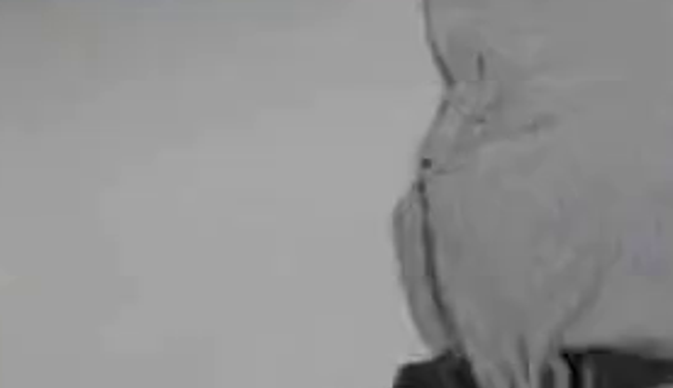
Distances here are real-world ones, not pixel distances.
dist point column 98, row 318 to point column 313, row 194 - 9 cm.
distance camera to point column 237, row 223 - 30 cm.
Euclidean distance point column 18, row 118 to point column 237, row 223 - 15 cm.
point column 223, row 325 distance to camera - 25 cm.
nearer the camera, point column 18, row 118 or point column 115, row 272 - Point column 115, row 272.
Euclidean point column 349, row 267–point column 115, row 272 - 8 cm.
